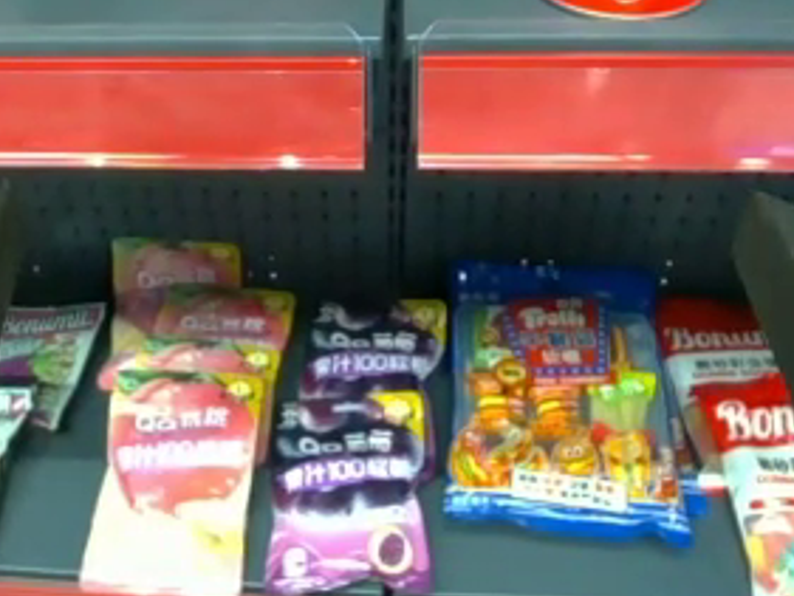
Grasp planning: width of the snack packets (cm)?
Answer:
11.8
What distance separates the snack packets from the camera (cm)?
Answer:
67.4
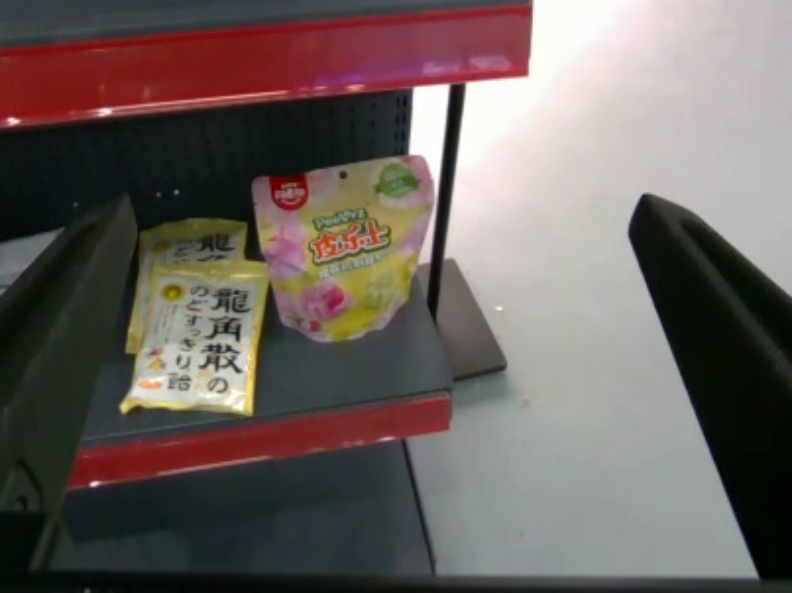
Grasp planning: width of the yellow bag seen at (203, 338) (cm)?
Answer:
11.9
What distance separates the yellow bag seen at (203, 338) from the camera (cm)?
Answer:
69.7
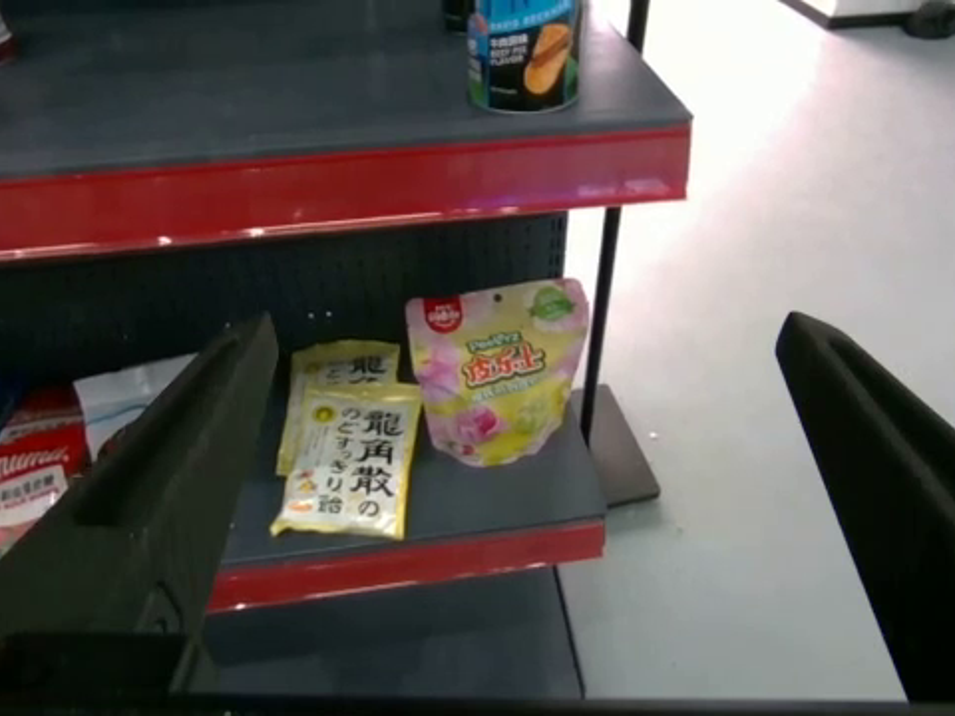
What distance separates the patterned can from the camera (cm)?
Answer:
34.5
